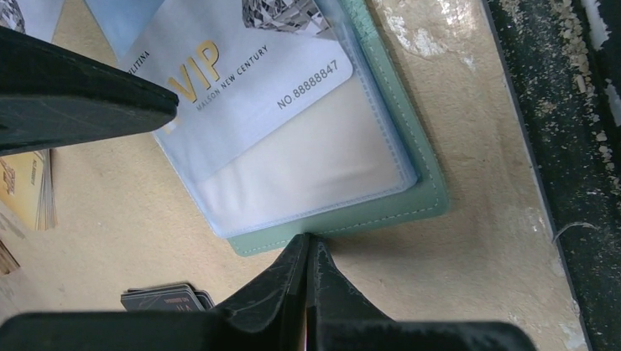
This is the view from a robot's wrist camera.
### The surface at (455, 219) vs the surface at (219, 269): is the first one farther from the camera?
no

### closest to cam between the surface at (522, 136) and the surface at (347, 246)?
the surface at (522, 136)

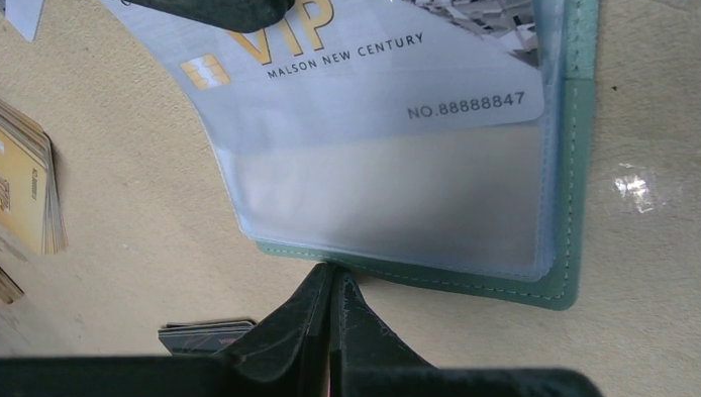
### The surface at (333, 264) vs the surface at (659, 331): is the first one farther from the camera?
yes

### closest to cam between the surface at (64, 166) and the surface at (367, 328)?
the surface at (367, 328)

